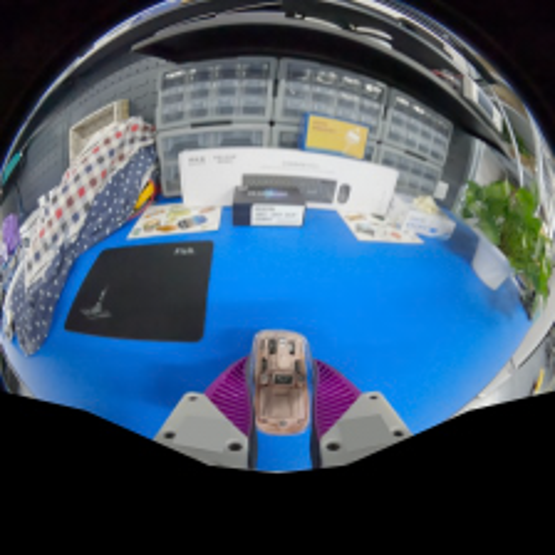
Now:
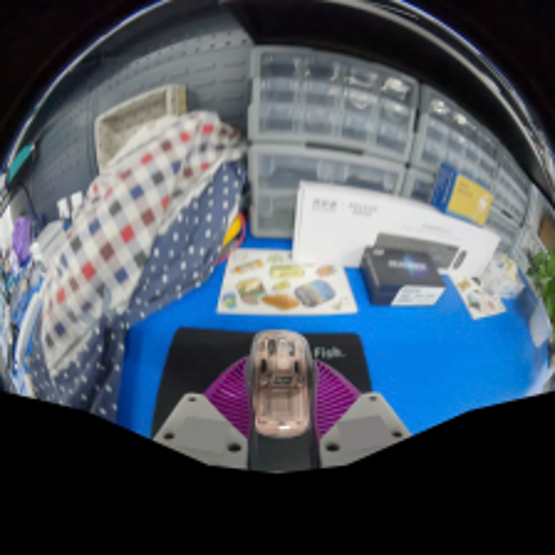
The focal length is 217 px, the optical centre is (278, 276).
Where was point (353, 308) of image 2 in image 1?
[215, 227]
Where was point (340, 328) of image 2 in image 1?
[201, 238]
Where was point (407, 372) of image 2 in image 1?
[250, 265]
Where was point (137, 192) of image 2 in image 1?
[89, 168]
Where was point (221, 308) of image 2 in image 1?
[130, 235]
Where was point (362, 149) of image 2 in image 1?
[231, 120]
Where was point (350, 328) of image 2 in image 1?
[208, 238]
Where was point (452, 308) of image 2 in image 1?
[328, 232]
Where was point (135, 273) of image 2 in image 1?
[83, 216]
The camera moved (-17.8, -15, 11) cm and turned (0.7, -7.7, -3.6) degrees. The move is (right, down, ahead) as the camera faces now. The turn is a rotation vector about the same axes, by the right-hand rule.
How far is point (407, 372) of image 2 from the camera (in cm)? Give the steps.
Same point in image 1: (250, 265)
Lens distortion: too large to triangulate
Depth ~ 24.1 cm
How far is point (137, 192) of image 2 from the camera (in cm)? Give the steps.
Same point in image 1: (89, 168)
Lens distortion: too large to triangulate
Depth ~ 22.6 cm
